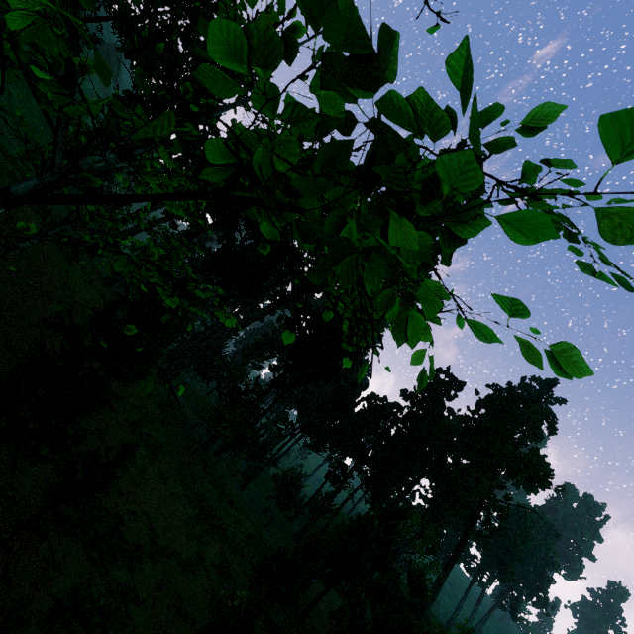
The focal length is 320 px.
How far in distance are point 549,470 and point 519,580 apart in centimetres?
4045

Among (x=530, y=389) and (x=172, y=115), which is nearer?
(x=172, y=115)

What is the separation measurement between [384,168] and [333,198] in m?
1.59

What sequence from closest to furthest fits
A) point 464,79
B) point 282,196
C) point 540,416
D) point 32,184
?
point 464,79, point 282,196, point 32,184, point 540,416

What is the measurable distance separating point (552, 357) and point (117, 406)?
27.0 meters

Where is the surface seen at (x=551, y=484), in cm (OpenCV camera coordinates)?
(3742, 2682, 5062)

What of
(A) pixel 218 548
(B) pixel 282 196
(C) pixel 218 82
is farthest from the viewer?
(A) pixel 218 548

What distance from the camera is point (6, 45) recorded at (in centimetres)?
520

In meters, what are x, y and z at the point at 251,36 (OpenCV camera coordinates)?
(-0.34, -1.43, 1.61)

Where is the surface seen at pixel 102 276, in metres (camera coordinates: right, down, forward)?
(-24.48, -4.58, 36.19)

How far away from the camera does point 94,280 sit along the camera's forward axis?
30297 mm

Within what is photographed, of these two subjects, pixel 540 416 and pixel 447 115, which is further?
pixel 540 416

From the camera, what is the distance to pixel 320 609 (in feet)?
109

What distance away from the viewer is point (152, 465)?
21094mm

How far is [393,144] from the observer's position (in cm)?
200

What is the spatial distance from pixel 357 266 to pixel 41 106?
3651mm

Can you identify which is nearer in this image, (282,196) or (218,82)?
(218,82)

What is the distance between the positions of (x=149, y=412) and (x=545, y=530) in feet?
325

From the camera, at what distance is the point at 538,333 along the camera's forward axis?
1405mm

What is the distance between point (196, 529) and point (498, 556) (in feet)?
255

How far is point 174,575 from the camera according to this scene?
15.1m

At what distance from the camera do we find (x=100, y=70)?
267cm

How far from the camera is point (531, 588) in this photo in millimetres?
73125
